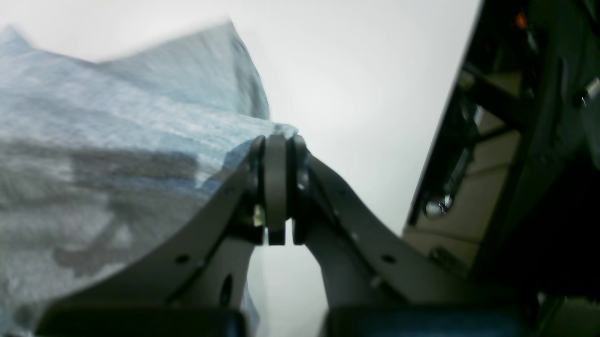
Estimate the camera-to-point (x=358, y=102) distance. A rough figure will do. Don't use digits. eleven inches
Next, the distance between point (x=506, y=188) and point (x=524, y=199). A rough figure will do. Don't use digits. one inch
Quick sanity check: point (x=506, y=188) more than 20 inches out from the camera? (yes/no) no
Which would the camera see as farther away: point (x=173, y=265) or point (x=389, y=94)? point (x=389, y=94)
